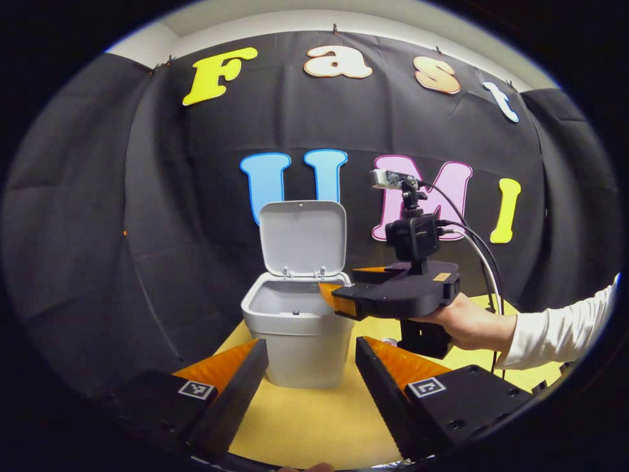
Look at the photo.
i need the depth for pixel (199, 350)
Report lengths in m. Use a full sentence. Relative to the camera, pixel (199, 350) sits at a depth of 0.720 meters.
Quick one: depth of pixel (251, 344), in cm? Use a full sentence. The distance between the lens and pixel (251, 344) is 12.9 centimeters.
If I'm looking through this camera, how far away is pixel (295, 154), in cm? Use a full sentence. Pixel (295, 154) appears at a camera distance of 59.8 centimeters.
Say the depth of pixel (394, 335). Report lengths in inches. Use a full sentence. Relative to the camera, pixel (394, 335) sits at a depth of 23.4 inches.
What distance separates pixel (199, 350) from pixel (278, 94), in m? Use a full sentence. Measured point to point, pixel (199, 350) and pixel (278, 94) are 1.205 meters apart.
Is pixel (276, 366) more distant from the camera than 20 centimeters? Yep.
